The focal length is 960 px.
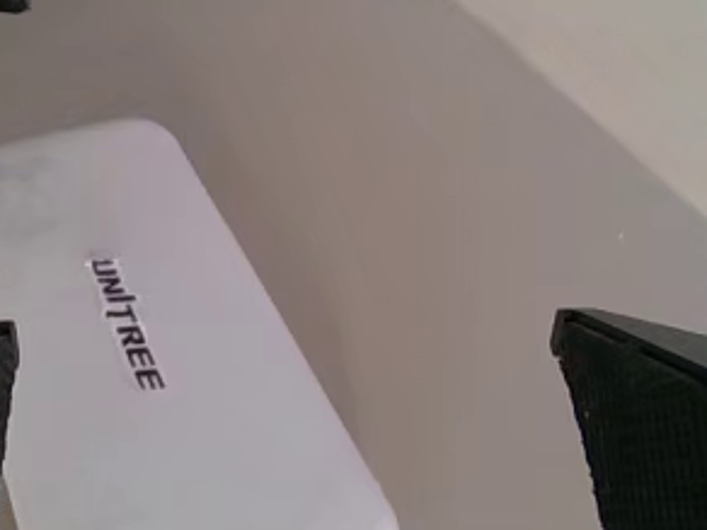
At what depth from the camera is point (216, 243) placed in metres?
0.298

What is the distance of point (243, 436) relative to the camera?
24.7cm

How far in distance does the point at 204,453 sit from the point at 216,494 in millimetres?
13

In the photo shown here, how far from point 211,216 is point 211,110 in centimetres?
10.2

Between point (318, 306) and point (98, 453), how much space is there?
0.102 meters

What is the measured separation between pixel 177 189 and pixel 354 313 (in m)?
0.071

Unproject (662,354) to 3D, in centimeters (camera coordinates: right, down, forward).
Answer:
(2.7, 0.8, 8.7)

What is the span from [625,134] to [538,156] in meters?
0.043

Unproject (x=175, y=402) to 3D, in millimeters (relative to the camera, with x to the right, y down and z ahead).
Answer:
(-48, 37, 253)

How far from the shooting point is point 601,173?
0.397 meters

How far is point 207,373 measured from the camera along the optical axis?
0.261 m

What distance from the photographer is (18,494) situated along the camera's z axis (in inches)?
8.88

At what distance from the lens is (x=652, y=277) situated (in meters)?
0.352

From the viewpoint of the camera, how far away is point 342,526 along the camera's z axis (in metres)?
0.230

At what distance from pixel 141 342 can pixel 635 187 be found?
217 millimetres

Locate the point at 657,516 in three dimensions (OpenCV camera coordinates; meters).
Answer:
(0.025, 0.021, 0.085)

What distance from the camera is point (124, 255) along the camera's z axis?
291 mm

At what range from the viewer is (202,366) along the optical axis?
0.860 ft
